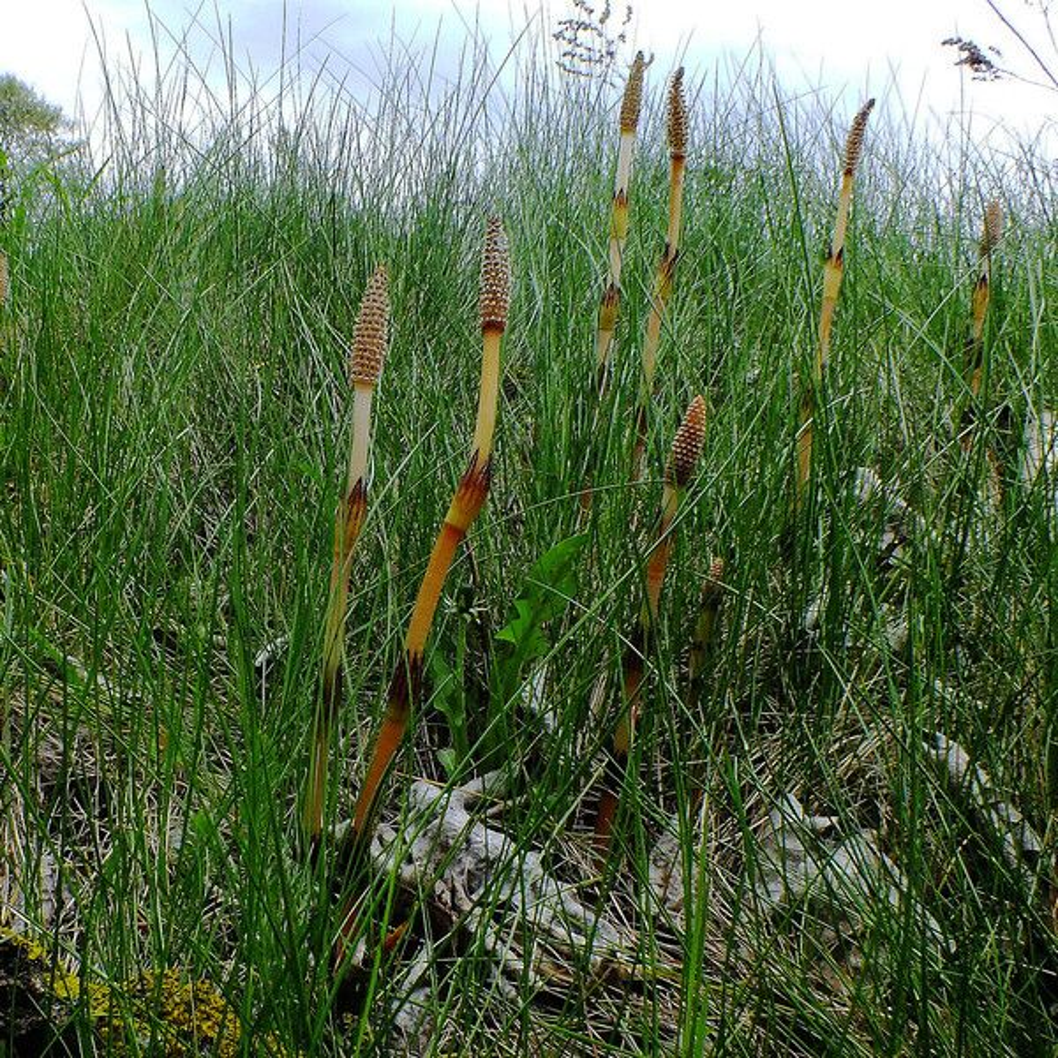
Query: Length of the horsetail plant at <448, 529>? Use m. Round it. Just the number.
Result: 0.18
Query: Longest visible extent of the horsetail cone at <371, 330>? Use m. Round it. Just the number.
Result: 0.03
Query: I'm curious how wide the horsetail cone at <371, 330> is. Use m. Round it. Just the number.
Result: 0.01
Query: Tell me the distance from the viewpoint to the horsetail cone at <371, 330>. Use m. Round it. Just the number.
Result: 0.51
Query: Distance from the horsetail plant at <448, 529> to the horsetail cone at <371, 330>? Use m. Round it. Just the number.
Result: 0.06
